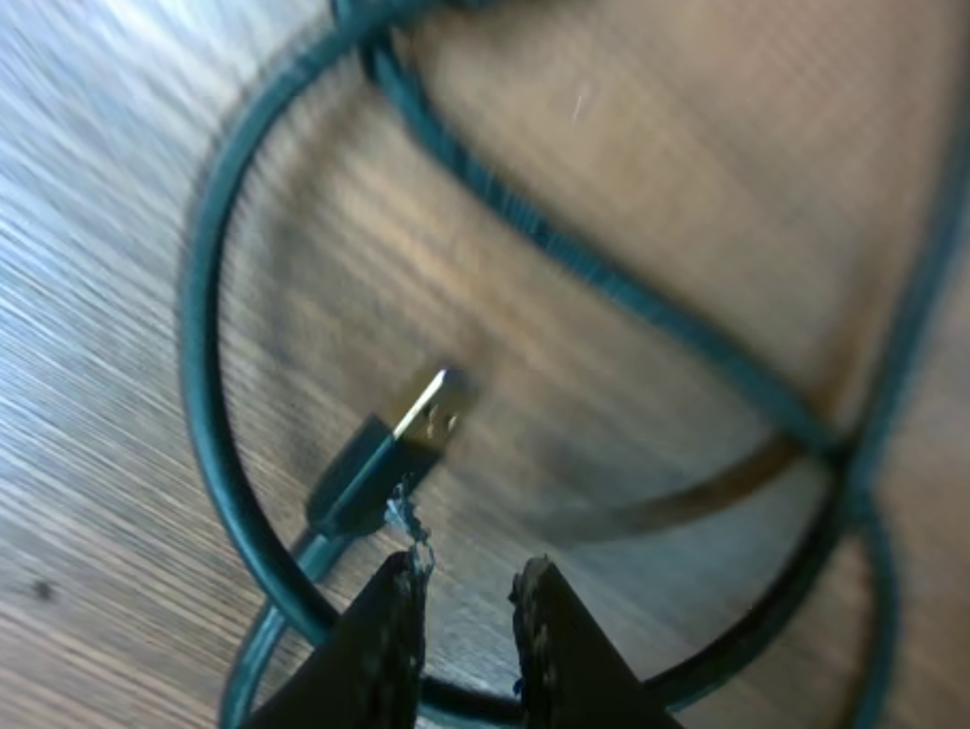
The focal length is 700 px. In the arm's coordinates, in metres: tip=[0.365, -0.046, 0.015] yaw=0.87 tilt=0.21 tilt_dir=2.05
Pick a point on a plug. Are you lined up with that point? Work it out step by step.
Plug: pixel (389, 454)
Where the gripper would land: (463, 496)
Error right in the picture ≈ -0.013 m
Error up in the picture ≈ 0.009 m
Picture right, in the arm's axes = (cos(yaw), sin(yaw)) = (cos(0.87), sin(0.87)) = (0.645, 0.764)
Picture up, in the arm's axes = (-sin(yaw), cos(yaw)) = (-0.764, 0.645)
Move = error right * picture right + error up * picture up = -0.013 * (0.645, 0.764) + 0.009 * (-0.764, 0.645) = (-0.015, -0.004) m
Target = tip + move = (0.365, -0.046) + (-0.015, -0.004) = (0.350, -0.050) m
Length of the move = sqrt((-0.015)^2 + (-0.004)^2) = 0.016 m
Lined up (within 0.02 m)? 0.016 < 0.02, so yes
